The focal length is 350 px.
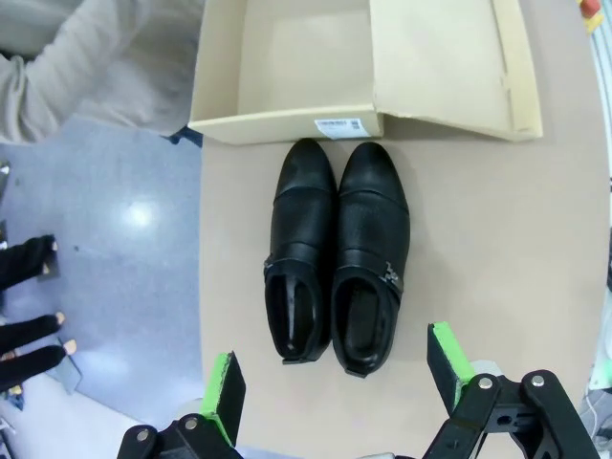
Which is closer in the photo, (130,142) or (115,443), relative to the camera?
(130,142)

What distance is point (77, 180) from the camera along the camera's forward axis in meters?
1.77

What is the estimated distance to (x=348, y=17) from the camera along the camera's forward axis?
43.4cm

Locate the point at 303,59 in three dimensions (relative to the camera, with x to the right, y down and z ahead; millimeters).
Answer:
(-7, -251, 454)

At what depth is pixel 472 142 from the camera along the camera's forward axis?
0.40m

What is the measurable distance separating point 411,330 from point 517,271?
16.2 centimetres

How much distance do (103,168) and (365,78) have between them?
5.789 ft

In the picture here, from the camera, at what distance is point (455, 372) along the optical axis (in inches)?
4.15

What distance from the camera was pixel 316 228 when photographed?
1.292 feet

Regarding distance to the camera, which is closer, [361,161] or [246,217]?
[361,161]

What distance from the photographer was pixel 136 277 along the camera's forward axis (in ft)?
5.46

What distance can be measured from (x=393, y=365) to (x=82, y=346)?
86.17 inches

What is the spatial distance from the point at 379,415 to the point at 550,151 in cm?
43.6

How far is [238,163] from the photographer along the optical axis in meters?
0.49

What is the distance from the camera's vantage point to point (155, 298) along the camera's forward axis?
1633mm

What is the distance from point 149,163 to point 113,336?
3.345ft

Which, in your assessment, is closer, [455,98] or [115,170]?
[455,98]

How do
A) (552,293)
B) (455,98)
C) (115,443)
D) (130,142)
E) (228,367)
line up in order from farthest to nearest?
(115,443), (130,142), (552,293), (455,98), (228,367)

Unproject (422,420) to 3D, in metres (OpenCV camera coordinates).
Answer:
(0.163, 0.264, 0.432)

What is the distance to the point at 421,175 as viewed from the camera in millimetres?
423

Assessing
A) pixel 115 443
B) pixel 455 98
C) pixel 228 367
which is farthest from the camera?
pixel 115 443

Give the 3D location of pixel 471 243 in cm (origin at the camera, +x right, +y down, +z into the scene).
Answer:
(20.8, 1.0, 40.9)

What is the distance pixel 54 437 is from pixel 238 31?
11.106 feet
